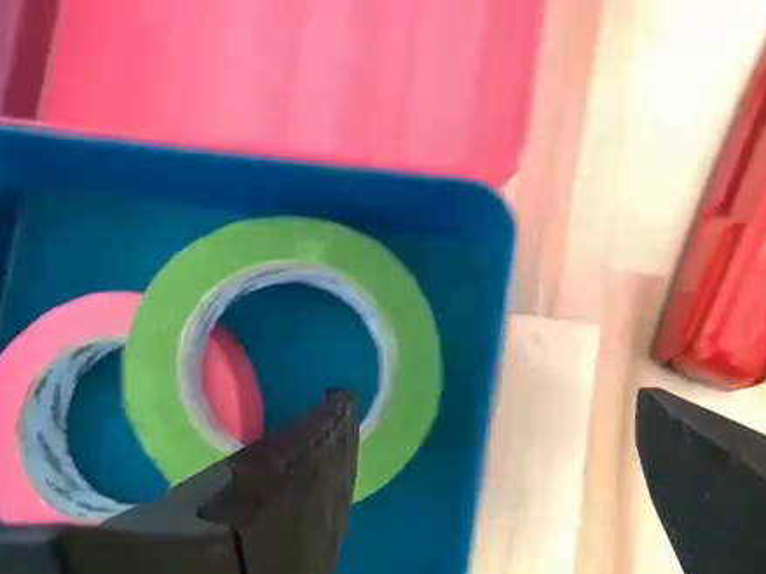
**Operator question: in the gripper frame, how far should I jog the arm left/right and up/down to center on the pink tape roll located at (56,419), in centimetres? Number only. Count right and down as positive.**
(-19.2, 7.5)

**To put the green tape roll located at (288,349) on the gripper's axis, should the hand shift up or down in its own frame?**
down

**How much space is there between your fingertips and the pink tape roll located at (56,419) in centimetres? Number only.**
24.3

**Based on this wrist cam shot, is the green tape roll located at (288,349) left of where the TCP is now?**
yes

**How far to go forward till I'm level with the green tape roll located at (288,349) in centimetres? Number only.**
14.5

